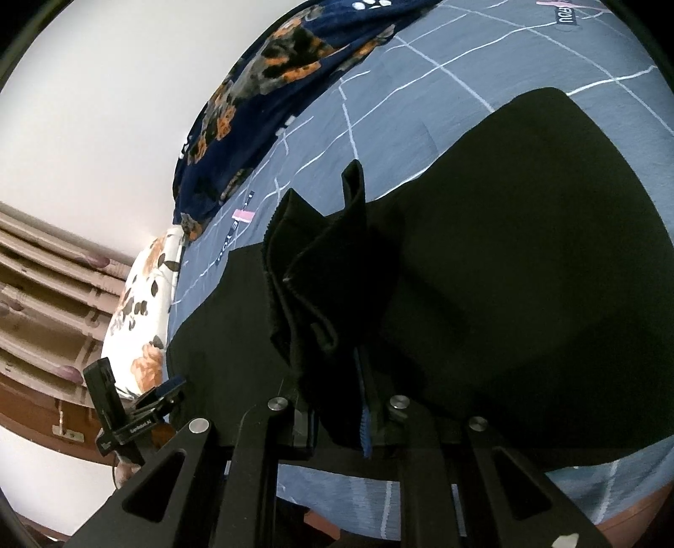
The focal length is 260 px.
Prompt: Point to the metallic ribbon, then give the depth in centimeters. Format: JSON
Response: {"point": null, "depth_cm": null}

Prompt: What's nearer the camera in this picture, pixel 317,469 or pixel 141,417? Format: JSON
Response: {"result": "pixel 317,469"}

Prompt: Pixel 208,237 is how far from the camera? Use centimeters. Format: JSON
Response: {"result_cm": 56.2}

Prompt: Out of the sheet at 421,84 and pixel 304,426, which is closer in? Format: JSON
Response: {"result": "pixel 304,426"}

